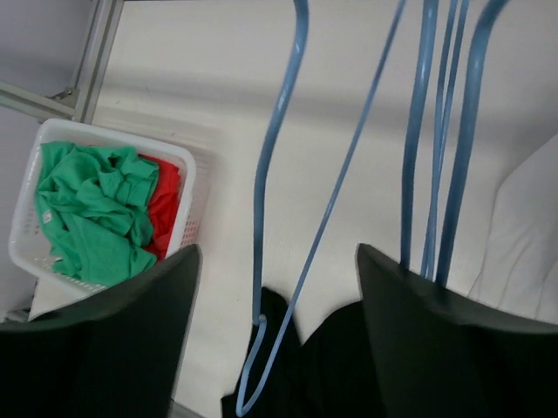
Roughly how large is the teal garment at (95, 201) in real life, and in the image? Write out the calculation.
Actual size ≈ 21.3 cm
Endpoints: (93, 283), (98, 146)
Size in the image = √((98 − 93)² + (283 − 146)²) = 137 px
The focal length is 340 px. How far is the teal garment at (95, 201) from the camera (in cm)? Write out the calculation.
Distance from the camera = focal length × actual size / size in the image = 340 × 21.3 / 137 = 52.9 cm
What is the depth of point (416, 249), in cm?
46.0
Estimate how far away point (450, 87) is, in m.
0.461
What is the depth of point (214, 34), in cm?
61.0
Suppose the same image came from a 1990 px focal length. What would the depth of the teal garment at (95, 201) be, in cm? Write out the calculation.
Distance from the camera = focal length × actual size / size in the image = 1990 × 21.3 / 137 = 309.4 cm
